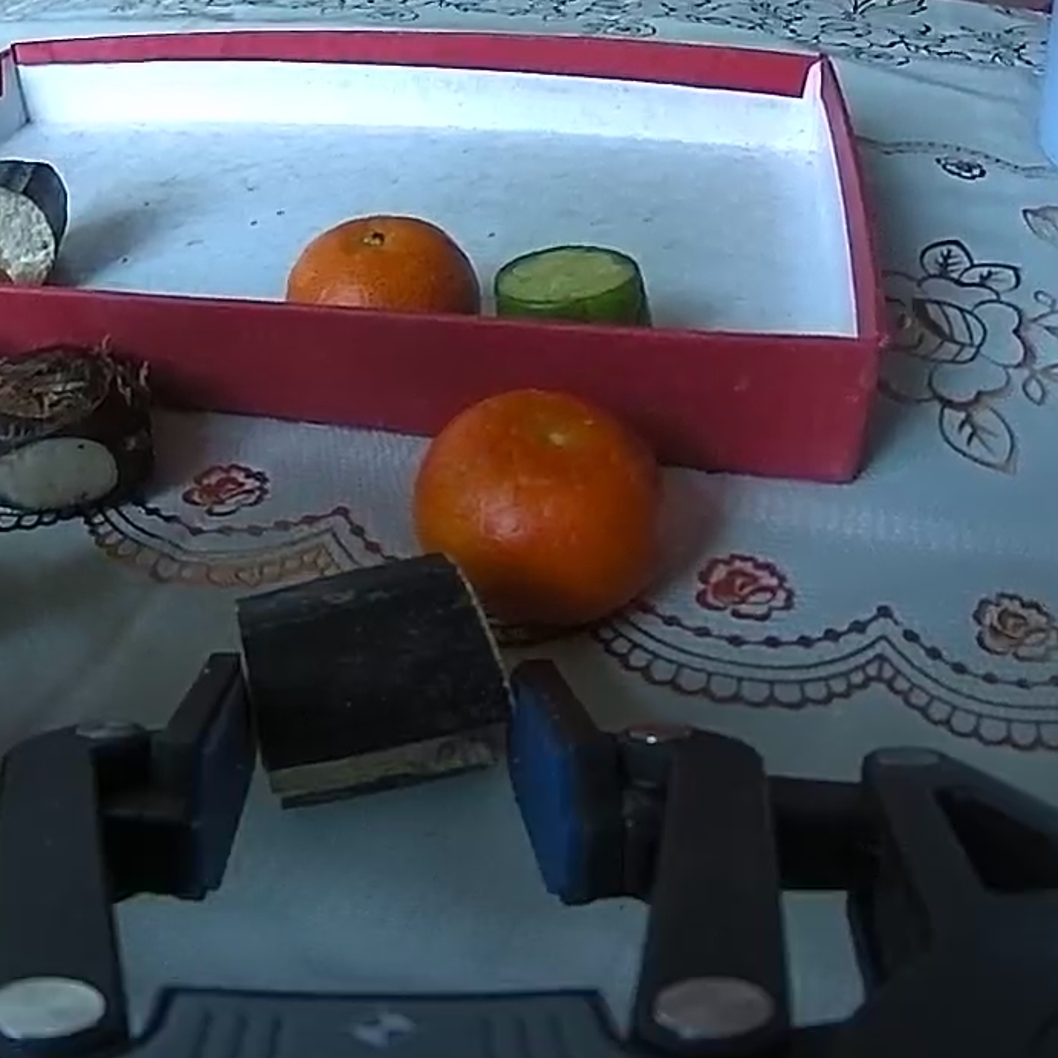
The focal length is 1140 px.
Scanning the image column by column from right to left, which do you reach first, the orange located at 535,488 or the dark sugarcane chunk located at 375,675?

the orange

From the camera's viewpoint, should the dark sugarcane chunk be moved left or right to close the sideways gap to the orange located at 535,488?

right

